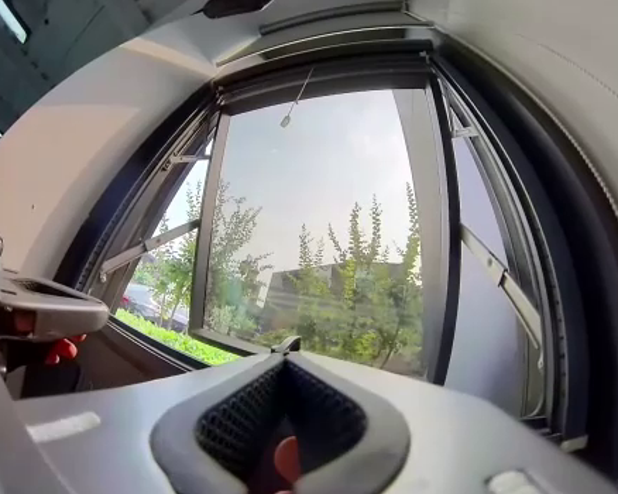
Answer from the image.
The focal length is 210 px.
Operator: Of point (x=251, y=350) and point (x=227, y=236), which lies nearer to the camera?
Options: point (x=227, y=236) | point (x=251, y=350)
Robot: point (x=251, y=350)
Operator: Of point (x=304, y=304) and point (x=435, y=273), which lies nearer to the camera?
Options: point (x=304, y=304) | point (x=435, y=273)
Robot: point (x=435, y=273)
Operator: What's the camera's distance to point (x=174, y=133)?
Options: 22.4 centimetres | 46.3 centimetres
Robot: 46.3 centimetres
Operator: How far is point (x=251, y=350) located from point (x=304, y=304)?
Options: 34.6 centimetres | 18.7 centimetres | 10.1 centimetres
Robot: 18.7 centimetres
